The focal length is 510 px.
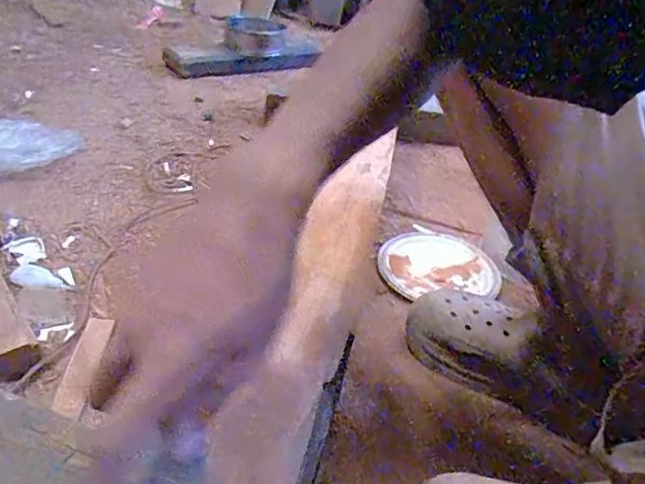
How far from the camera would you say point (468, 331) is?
0.62 metres

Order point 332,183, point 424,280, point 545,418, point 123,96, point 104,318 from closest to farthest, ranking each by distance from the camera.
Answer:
1. point 545,418
2. point 104,318
3. point 424,280
4. point 332,183
5. point 123,96

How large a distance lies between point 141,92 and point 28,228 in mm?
865

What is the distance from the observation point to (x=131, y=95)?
1437 mm

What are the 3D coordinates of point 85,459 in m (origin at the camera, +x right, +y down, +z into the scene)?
(-0.194, 0.178, 0.404)

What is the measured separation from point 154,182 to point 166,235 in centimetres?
15.0

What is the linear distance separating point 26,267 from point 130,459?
378 mm

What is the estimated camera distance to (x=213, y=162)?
3.174 ft

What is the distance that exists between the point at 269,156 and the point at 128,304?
44.5 centimetres

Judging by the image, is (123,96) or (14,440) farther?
(123,96)

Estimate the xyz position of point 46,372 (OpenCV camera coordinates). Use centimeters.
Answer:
(-30.8, 14.5, 54.7)

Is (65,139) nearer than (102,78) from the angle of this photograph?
Yes

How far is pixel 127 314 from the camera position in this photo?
25.56 inches

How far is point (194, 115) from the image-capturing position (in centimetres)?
119.4

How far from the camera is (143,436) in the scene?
0.46 meters

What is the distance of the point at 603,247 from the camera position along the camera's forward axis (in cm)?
47.4

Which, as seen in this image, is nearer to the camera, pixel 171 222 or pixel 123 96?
pixel 171 222

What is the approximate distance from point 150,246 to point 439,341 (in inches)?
17.30

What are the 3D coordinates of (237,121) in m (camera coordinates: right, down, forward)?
(-0.206, -0.292, 1.218)

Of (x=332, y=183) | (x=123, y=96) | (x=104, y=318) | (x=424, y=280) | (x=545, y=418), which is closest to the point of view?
(x=545, y=418)

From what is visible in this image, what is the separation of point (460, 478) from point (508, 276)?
401 millimetres

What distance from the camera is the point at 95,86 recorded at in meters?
1.25

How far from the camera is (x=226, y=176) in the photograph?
948 mm
